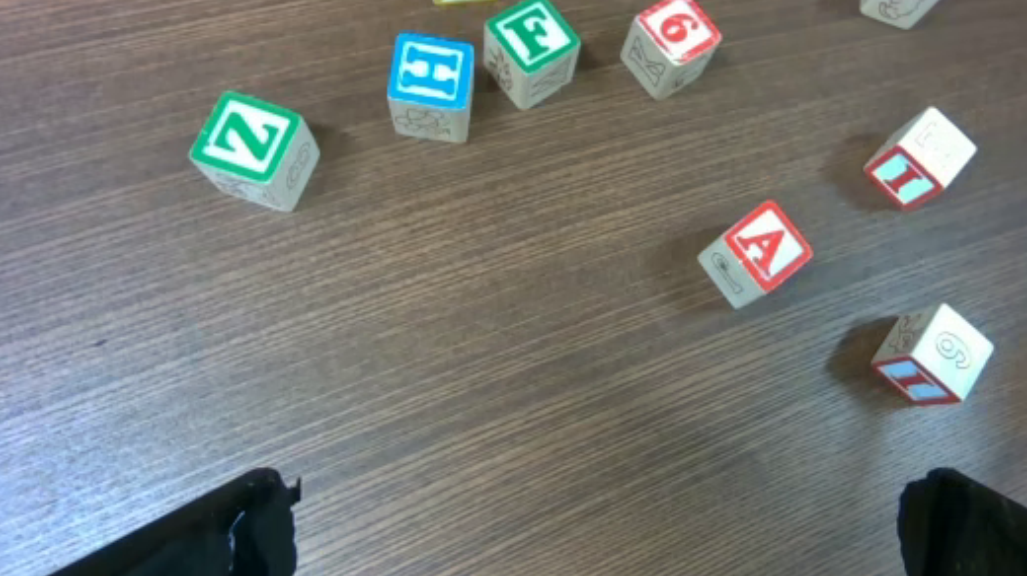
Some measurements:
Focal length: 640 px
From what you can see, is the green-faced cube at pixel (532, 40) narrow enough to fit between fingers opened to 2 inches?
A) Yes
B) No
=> A
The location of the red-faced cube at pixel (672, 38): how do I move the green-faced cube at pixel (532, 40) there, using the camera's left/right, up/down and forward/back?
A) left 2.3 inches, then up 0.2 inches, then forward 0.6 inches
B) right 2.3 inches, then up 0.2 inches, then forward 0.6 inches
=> B
